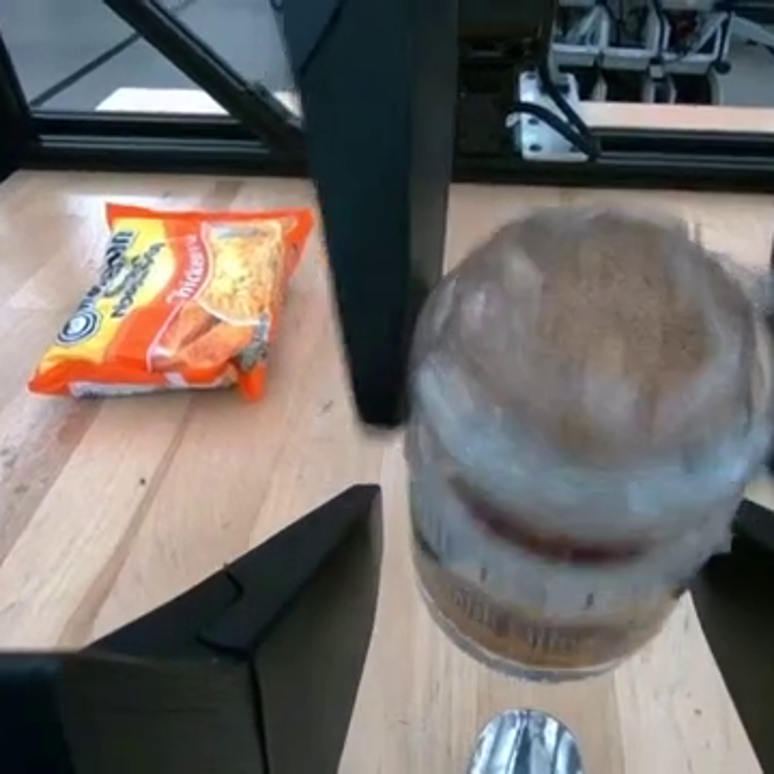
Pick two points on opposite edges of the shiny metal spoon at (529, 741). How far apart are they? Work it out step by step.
True span: about 2.8 cm
Edges: (478, 741), (575, 741)
Apparent span = 575 - 478 = 97 px
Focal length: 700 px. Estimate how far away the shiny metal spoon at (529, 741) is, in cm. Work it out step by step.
Depth = focal length * true span / apparent span = 700 * 2.8 / 97 = 20.2 cm
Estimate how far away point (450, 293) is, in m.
0.064
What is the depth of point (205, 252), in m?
0.371
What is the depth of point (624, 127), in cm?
55.7
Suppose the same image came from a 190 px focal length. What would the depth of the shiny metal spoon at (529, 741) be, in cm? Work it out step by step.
Depth = focal length * true span / apparent span = 190 * 2.8 / 97 = 5.5 cm
